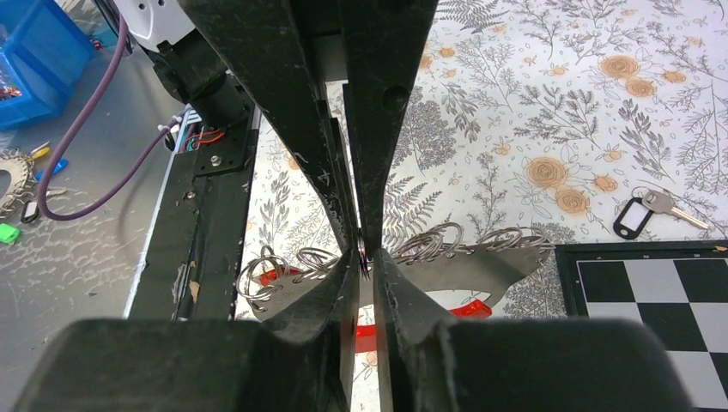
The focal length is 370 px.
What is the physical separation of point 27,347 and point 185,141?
0.986 ft

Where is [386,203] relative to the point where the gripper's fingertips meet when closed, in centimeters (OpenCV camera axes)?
(2.2, -2.5, 25.6)

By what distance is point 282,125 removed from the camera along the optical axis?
109 mm

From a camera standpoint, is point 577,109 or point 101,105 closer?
point 577,109

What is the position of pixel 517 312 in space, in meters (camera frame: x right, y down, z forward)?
(0.130, 0.089, 0.320)

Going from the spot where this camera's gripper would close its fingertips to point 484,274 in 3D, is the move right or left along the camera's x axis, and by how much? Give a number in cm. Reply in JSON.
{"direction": "right", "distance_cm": 5.8}

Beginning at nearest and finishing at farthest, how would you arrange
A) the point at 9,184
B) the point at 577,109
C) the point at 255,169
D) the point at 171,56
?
the point at 171,56
the point at 577,109
the point at 255,169
the point at 9,184

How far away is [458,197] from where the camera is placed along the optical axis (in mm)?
391

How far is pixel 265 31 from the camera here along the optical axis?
0.082 m

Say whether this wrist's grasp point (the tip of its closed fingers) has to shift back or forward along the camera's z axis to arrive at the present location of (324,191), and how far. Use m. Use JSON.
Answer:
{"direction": "back", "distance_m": 0.019}

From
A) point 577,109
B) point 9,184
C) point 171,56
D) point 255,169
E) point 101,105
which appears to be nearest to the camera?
point 171,56

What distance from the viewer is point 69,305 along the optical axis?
1.375ft

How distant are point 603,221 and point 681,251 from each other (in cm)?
6.2

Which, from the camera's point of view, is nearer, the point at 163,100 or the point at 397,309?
the point at 397,309

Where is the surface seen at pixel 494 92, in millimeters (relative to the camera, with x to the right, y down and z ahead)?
(158, -146, 458)

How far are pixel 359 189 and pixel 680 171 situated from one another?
0.380 meters

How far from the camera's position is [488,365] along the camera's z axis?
1.24 inches

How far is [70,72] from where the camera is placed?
662 mm

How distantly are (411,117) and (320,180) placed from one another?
362 mm

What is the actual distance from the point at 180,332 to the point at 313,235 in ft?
1.223

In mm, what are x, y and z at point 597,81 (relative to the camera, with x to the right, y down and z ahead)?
(271, -151, 433)

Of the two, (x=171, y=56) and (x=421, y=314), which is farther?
(x=171, y=56)

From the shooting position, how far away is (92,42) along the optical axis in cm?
72.2

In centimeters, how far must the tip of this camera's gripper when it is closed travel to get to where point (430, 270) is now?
3.9

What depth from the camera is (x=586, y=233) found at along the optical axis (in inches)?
13.53

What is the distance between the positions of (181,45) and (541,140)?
1.327 feet

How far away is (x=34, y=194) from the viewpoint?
535 mm
